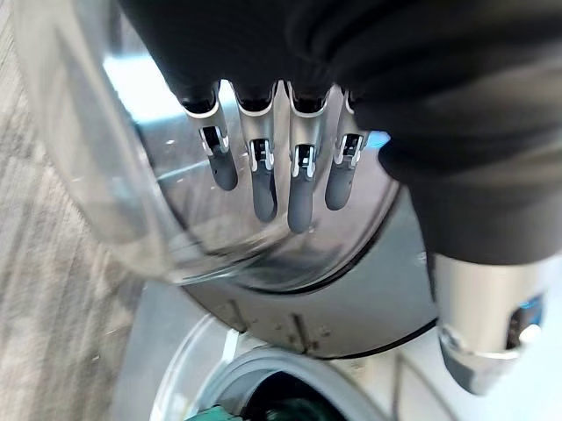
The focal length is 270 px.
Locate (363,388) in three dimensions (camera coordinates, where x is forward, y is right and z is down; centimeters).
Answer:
(27.1, 7.5, 16.2)

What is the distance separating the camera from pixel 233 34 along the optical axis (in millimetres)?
60

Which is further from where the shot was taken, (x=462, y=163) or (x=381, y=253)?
(x=381, y=253)

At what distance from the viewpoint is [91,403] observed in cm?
48.5

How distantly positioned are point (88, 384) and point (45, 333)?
0.400ft

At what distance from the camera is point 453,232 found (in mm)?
65

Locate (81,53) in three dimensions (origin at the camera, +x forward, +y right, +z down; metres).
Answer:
(0.259, -0.196, -0.164)

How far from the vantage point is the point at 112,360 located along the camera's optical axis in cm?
50.9

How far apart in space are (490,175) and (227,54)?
0.064 metres

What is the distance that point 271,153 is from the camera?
0.141 meters

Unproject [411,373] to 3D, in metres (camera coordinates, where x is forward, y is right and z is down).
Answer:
(0.249, 0.113, 0.135)

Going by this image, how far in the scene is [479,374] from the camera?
0.085 m

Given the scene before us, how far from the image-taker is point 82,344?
0.474 m

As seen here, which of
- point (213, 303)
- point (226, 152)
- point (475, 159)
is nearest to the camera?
point (475, 159)

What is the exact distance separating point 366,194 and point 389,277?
2.46 inches

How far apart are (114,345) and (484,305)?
0.612m

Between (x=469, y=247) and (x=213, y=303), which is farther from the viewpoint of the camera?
(x=213, y=303)

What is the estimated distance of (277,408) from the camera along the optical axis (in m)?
0.355

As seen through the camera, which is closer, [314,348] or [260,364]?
[314,348]

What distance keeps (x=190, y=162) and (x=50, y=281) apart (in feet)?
1.193

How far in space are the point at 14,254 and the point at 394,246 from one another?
1.755 feet

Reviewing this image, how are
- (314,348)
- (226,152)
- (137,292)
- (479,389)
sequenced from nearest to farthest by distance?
(479,389), (226,152), (314,348), (137,292)

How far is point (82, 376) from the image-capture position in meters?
0.474
